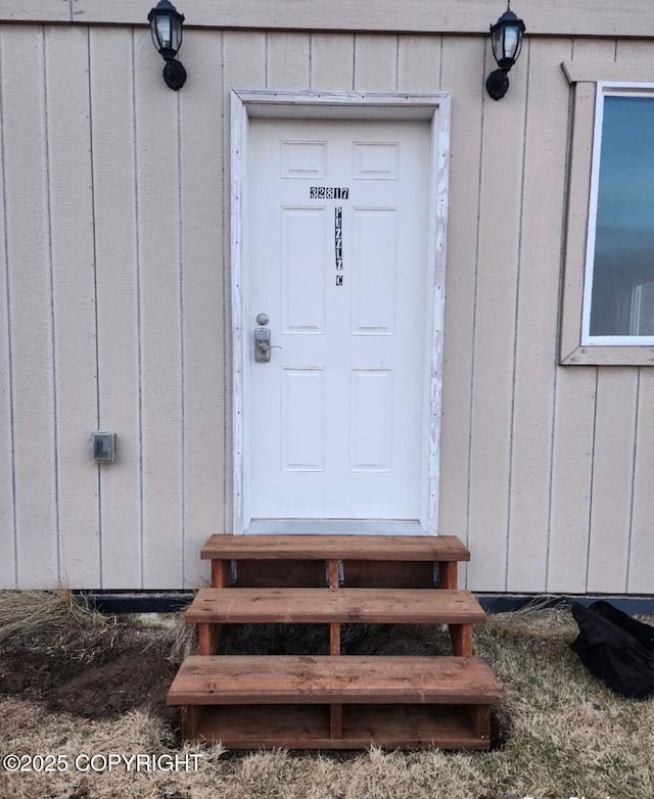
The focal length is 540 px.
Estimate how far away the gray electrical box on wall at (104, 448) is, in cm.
236.7
